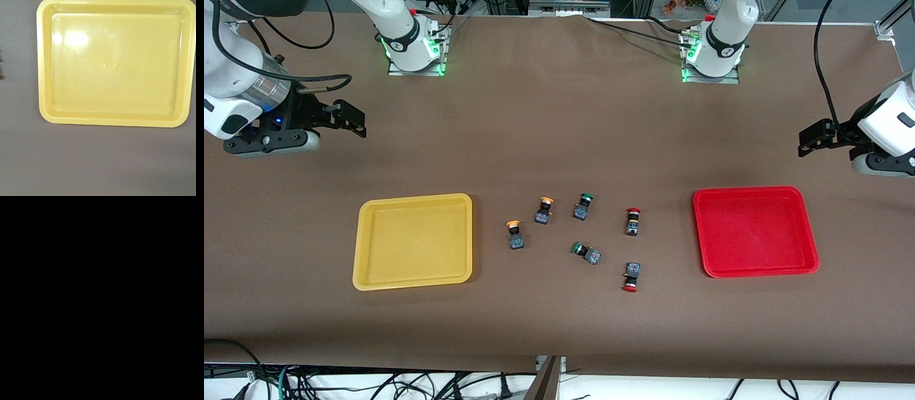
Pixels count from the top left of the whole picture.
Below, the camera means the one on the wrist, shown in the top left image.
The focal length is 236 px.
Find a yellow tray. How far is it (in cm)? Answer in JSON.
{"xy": [116, 60], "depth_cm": 52.5}
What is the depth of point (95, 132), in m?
0.56
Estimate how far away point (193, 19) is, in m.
0.47
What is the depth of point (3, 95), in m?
0.56
